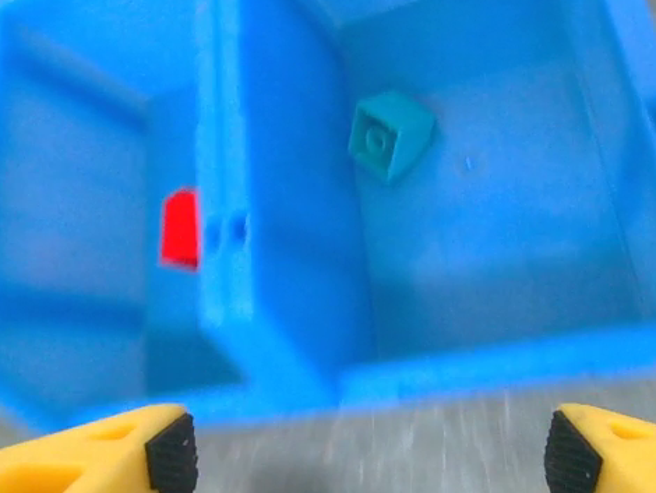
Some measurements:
Farther one, the point at (285, 393) or the bin seen at (642, 129)?
[1] the point at (285, 393)
[2] the bin seen at (642, 129)

[1]

Of the point at (645, 179) and the point at (49, 87), which one is farther from the camera?
[1] the point at (645, 179)
[2] the point at (49, 87)

[2]

distance camera the point at (455, 171)
[1] 7.6 in
[2] 16.2 in
[3] 11.1 in
[4] 5.2 in

[3]

From where this photo was taken, how far away is the point at (249, 154)?
[1] 1.8 in
[2] 0.9 in
[3] 3.8 in
[4] 8.1 in

[4]

